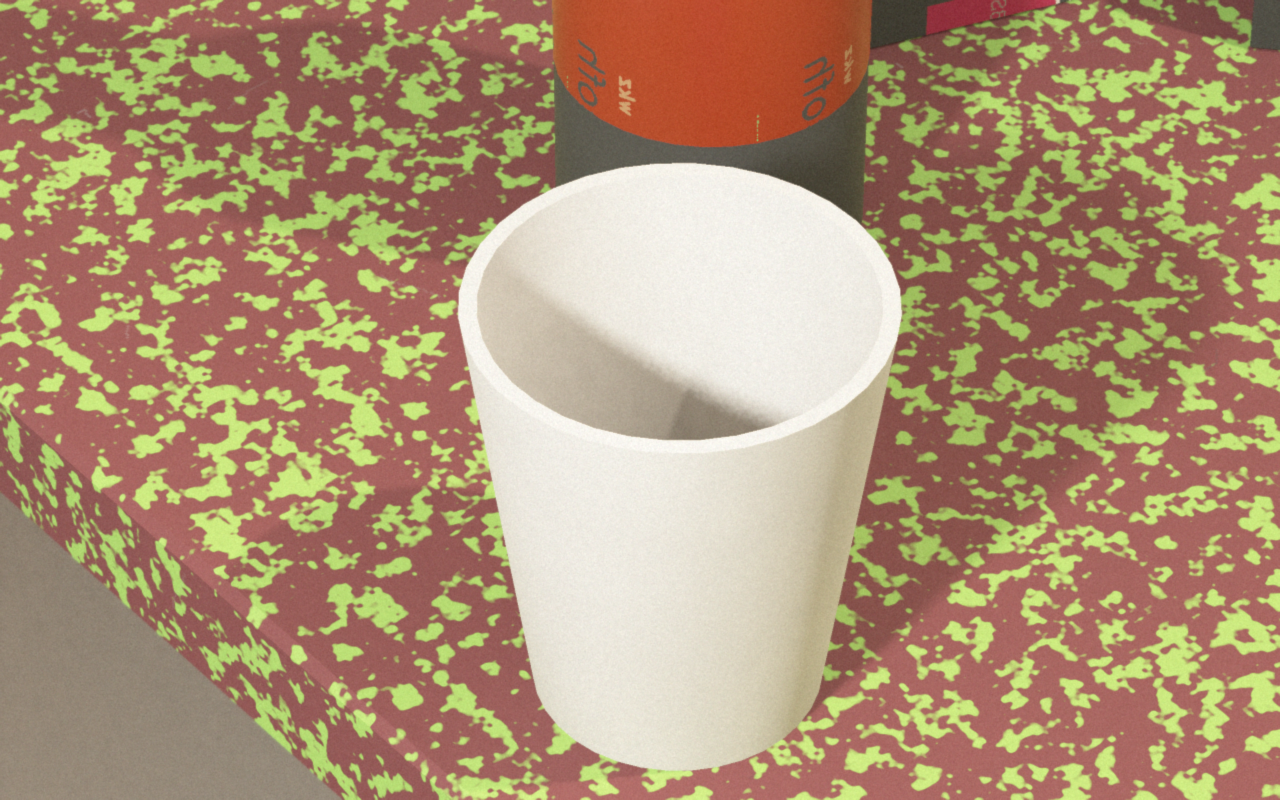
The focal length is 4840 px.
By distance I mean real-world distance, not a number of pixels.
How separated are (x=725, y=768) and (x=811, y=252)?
91 millimetres

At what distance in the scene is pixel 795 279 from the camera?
0.823 m

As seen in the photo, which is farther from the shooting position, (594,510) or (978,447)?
(978,447)

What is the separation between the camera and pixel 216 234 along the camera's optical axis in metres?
0.939

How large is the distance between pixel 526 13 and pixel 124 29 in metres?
0.082

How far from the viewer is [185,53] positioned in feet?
3.221

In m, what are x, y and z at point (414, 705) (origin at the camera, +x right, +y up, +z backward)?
(-0.039, -0.053, -0.844)

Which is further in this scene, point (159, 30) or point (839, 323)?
point (159, 30)

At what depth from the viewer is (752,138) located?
895 mm

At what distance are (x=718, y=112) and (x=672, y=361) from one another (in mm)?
68

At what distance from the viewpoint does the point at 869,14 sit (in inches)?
35.66

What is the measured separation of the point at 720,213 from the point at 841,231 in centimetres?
2.4

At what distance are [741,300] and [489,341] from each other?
5.1 centimetres

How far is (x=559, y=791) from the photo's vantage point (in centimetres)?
82.9

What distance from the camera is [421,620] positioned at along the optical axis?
2.821 ft

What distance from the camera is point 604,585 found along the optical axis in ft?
2.617

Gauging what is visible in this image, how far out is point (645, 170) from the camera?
821 mm

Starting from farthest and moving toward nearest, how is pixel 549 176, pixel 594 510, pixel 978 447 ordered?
pixel 549 176 → pixel 978 447 → pixel 594 510

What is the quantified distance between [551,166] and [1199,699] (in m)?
0.187

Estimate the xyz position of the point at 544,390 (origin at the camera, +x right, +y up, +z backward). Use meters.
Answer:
(-0.016, 0.002, -0.831)

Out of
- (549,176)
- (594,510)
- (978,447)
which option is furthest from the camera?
(549,176)

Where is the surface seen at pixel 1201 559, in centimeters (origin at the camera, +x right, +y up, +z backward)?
(10.1, -2.9, -87.1)

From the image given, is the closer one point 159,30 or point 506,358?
point 506,358
